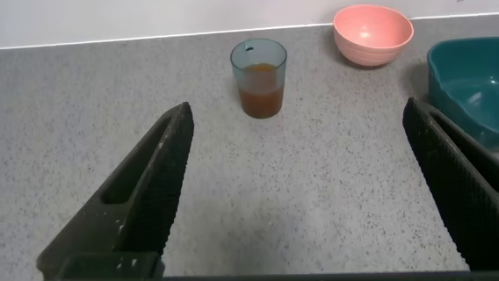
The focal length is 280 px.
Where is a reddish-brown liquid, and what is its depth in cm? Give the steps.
Position in the image: (262, 95)
Opposite edges: (239, 91), (283, 91)
Size in the image = 283 - 239 = 44 px
Real size ~ 6.9 cm
Depth = focal length * real size / size in the image = 280 * 6.9 / 44 = 43.9 cm
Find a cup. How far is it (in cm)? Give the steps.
Position in the image: (258, 55)
Opposite edges: (258, 39), (258, 118)
Size in the image = 118 - 39 = 79 px
Real size ~ 12.7 cm
Depth = focal length * real size / size in the image = 280 * 12.7 / 79 = 45.0 cm
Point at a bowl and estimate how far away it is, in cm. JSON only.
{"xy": [495, 74], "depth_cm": 51.1}
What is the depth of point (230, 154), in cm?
43.9
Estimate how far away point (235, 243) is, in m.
0.355
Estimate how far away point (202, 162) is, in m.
0.431
